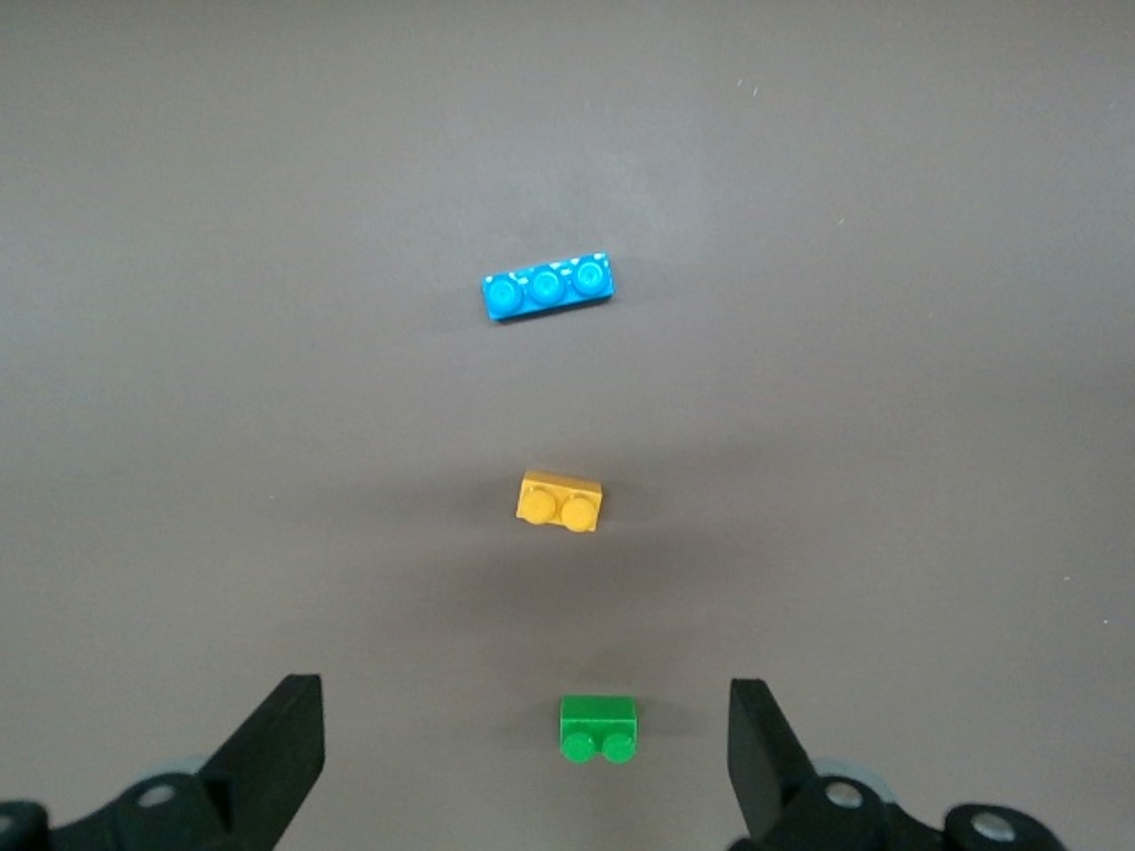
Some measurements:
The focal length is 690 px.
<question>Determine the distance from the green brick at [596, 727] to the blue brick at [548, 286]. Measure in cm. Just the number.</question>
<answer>35.5</answer>
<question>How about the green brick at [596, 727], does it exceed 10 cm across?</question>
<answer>no</answer>
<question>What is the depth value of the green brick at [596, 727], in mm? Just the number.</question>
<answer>561</answer>
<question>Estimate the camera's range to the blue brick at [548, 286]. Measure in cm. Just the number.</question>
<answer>49.6</answer>
